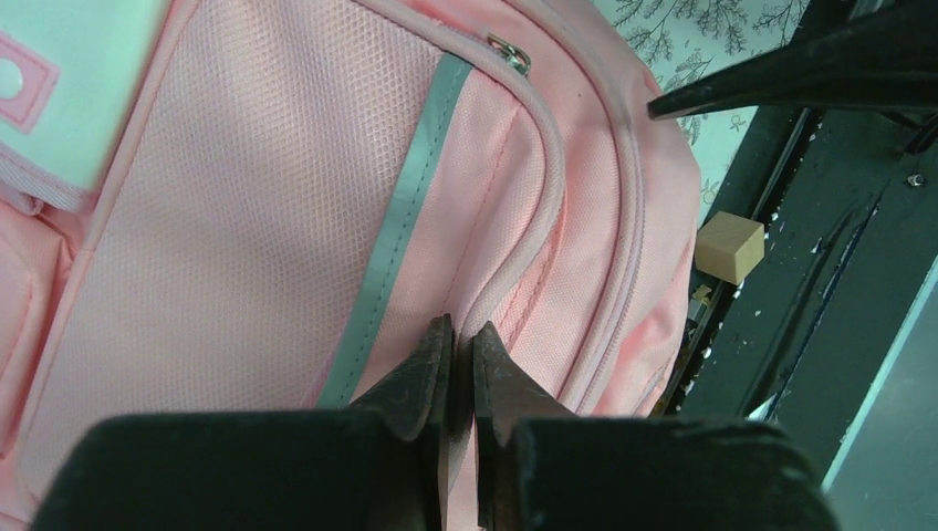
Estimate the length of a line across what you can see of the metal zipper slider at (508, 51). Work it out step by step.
True size ≈ 1.6 cm
Edges: (489, 35), (529, 69)
Size in pixels = √((529 - 489)² + (69 - 35)²) = 52 px
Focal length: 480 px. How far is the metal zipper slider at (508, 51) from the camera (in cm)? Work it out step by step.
Distance = focal length · true size / size in pixels = 480 · 1.6 / 52 = 14.8 cm
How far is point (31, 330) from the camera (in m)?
0.159
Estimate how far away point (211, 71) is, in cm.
14.4
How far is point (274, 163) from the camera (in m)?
0.147
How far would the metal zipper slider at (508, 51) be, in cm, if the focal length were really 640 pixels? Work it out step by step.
Distance = focal length · true size / size in pixels = 640 · 1.6 / 52 = 19.7 cm
